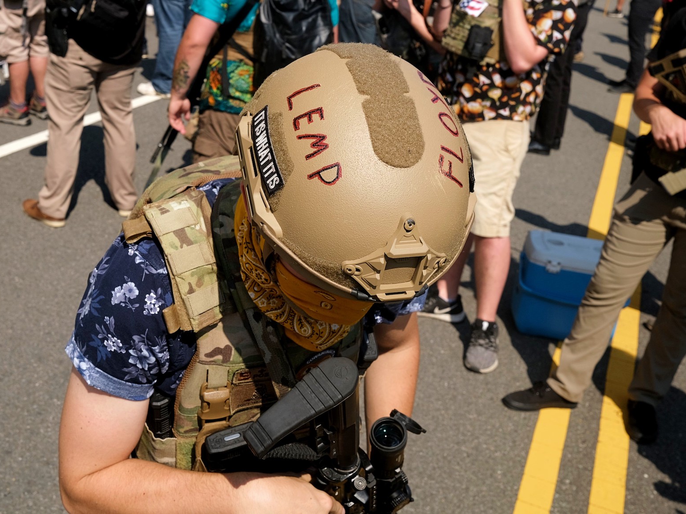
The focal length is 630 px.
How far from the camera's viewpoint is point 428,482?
3051mm

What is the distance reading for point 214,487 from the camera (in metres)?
1.42

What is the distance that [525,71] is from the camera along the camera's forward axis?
3360 millimetres

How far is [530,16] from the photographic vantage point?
334 cm

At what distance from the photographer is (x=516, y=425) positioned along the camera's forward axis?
3.47 m

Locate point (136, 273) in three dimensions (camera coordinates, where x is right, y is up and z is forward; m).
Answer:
(-0.46, -0.04, 1.40)

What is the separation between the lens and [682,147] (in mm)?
2911

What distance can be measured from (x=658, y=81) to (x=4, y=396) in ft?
11.9

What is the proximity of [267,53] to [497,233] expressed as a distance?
5.29 ft

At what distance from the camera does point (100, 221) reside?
473cm

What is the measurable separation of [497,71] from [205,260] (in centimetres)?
251

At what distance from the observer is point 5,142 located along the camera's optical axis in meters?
5.66

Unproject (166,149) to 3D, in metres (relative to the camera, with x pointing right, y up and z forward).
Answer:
(-0.89, 0.54, 3.14)

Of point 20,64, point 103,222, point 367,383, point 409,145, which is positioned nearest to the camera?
point 409,145

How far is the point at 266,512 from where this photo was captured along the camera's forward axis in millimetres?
1401

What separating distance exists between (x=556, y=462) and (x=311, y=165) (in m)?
2.64

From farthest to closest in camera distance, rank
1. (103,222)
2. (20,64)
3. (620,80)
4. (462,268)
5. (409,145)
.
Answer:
(620,80), (20,64), (103,222), (462,268), (409,145)

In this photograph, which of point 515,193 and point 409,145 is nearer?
point 409,145

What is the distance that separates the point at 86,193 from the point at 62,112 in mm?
875

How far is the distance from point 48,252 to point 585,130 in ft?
21.6

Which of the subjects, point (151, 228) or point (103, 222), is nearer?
point (151, 228)

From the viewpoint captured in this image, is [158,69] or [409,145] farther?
[158,69]

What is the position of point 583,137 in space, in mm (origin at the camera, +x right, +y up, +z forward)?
(2975, 1486, 7885)
